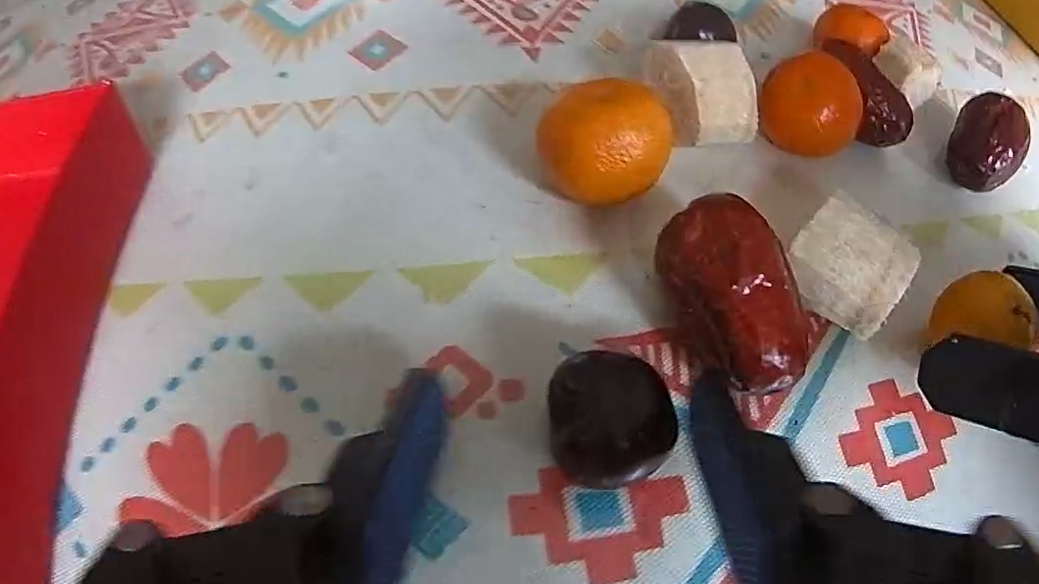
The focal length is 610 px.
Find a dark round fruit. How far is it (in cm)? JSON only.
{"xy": [696, 22], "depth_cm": 20.0}
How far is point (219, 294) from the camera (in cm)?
14.0
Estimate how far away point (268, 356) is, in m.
0.13
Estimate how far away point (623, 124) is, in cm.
14.9
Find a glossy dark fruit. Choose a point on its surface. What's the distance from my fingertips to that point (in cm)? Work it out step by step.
Where the fingertips would meet: pixel (565, 382), depth ≈ 13.1 cm
Glossy dark fruit: pixel (609, 406), depth ≈ 11.0 cm
Forward = object depth - fingertip depth = 11.0 - 13.1 = -2.1 cm
Right of the fingertips ≈ 0.8 cm
Down from the fingertips ≈ -0.1 cm
Distance = √(forward² + right² + down²) = √((-2.1)² + 0.8² + (-0.1)²) = 2.2 cm
